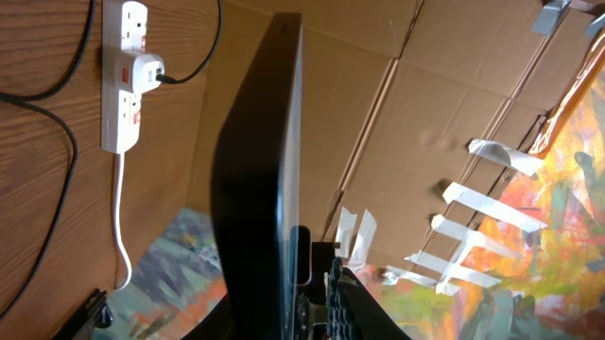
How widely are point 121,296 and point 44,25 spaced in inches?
44.25

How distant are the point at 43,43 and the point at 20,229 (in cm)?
20.7

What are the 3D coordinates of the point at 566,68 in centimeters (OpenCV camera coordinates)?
(65.2, -25.3, 75.3)

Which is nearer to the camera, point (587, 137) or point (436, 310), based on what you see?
point (587, 137)

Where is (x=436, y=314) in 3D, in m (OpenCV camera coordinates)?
(0.465, 0.506, 1.069)

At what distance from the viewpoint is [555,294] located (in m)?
0.992

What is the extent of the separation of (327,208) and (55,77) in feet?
2.344

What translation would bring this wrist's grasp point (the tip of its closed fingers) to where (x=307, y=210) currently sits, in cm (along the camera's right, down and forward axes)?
(1.3, 8.5, 83.0)

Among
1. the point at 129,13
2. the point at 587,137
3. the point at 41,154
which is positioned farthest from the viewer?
the point at 587,137

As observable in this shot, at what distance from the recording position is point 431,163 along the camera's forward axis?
84.9 cm

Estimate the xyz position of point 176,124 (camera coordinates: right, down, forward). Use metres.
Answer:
(-0.284, -0.104, 0.685)

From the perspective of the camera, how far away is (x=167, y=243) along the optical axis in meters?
1.028

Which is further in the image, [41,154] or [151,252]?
[151,252]

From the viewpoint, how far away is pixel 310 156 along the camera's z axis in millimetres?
860

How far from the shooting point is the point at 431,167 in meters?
0.854

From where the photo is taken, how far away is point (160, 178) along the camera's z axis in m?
0.687

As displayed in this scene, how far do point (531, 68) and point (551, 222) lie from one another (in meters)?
0.459

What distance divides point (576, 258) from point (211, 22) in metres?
1.235

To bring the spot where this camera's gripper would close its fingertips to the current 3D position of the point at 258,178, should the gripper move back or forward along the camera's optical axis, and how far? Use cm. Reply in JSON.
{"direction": "back", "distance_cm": 5.5}

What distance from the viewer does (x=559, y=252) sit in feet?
3.051

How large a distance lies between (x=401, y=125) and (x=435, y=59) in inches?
7.02

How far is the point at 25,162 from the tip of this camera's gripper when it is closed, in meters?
0.374

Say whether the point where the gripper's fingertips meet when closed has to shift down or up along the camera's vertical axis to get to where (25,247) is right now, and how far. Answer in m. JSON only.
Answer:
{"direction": "down", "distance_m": 0.057}

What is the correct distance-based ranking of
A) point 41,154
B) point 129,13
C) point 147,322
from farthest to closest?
point 147,322
point 129,13
point 41,154

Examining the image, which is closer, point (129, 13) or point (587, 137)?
point (129, 13)

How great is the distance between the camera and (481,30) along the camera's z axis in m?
0.735

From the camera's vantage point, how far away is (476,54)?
752 mm
